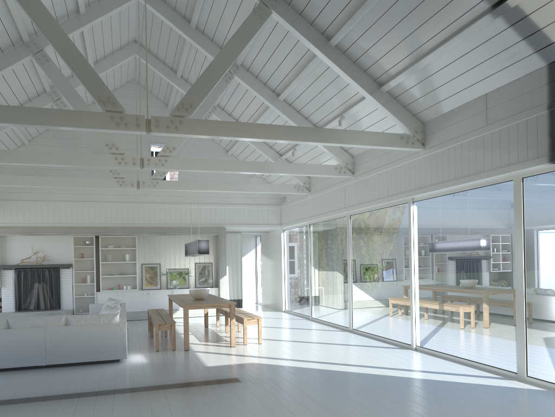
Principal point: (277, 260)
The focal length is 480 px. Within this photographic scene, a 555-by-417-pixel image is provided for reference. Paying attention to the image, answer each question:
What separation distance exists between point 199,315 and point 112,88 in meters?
6.30

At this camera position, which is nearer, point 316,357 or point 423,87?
point 423,87

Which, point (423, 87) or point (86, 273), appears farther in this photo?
point (86, 273)

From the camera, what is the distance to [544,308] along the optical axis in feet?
17.3

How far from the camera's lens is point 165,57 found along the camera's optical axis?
10.3 meters

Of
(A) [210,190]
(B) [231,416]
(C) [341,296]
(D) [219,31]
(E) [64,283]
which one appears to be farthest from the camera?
(E) [64,283]

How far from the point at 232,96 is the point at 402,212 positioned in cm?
463

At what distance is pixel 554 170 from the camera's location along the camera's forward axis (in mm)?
5094

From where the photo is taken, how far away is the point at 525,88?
5.36 metres

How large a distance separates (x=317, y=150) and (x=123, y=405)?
269 inches

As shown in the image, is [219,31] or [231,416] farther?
[219,31]

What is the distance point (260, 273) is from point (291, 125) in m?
8.16

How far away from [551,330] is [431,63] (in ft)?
11.5

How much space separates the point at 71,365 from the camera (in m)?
6.91

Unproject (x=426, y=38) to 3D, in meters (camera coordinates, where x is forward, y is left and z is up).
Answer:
(5.71, -1.79, 2.65)

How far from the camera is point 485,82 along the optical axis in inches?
228

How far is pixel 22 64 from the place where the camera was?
328 inches

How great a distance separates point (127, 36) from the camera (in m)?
10.00

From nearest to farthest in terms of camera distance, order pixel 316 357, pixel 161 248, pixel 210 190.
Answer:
pixel 316 357 < pixel 210 190 < pixel 161 248

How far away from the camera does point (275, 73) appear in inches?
328

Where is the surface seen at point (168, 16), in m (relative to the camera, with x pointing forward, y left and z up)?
(8.32, 1.89, 4.25)

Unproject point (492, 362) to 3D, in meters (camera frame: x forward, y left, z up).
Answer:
(6.02, -2.71, -1.27)

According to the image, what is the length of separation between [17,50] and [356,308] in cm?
736
